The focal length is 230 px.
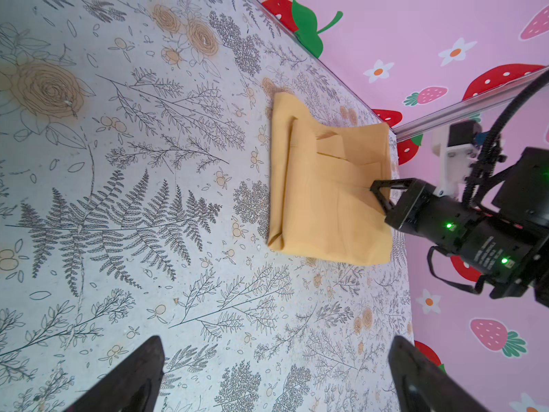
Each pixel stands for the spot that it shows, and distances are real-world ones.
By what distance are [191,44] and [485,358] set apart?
830mm

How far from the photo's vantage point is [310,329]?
335 mm

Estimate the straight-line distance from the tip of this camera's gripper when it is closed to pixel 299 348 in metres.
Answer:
0.260

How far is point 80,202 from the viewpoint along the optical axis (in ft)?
0.610

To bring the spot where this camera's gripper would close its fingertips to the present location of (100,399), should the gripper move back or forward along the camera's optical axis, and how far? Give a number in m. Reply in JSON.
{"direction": "back", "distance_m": 0.031}

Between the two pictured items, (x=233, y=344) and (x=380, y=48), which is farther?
(x=380, y=48)

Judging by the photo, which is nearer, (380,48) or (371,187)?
(371,187)

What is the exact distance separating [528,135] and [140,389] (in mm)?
772

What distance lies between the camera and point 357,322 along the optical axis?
413 millimetres

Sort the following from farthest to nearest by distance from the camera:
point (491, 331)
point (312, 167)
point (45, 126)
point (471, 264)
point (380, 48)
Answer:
point (491, 331) > point (380, 48) > point (312, 167) > point (471, 264) > point (45, 126)

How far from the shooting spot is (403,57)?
490 mm

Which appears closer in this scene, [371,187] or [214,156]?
[214,156]

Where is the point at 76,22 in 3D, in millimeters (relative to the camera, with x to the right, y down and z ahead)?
(-167, -145, 203)

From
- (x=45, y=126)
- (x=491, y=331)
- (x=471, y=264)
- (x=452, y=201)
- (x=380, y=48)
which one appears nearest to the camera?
(x=45, y=126)

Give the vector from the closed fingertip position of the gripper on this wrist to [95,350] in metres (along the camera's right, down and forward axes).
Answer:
(-0.141, 0.051, 0.084)

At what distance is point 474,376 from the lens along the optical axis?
0.537 m

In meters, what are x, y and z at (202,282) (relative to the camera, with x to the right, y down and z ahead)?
(-0.074, 0.075, 0.240)

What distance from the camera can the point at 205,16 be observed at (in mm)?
290

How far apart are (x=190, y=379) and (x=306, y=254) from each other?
188 mm

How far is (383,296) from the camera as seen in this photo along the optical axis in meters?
0.492

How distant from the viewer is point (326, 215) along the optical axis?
13.55 inches

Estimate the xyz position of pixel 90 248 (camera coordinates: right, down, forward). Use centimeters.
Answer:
(-14.6, 3.1, 18.6)

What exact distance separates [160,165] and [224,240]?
98 millimetres

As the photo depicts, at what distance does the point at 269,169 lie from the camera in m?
0.323

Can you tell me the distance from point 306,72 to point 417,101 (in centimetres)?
39.4

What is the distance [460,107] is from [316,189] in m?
0.557

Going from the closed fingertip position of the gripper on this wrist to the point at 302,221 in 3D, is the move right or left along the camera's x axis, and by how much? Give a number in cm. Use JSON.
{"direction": "right", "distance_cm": 3.5}
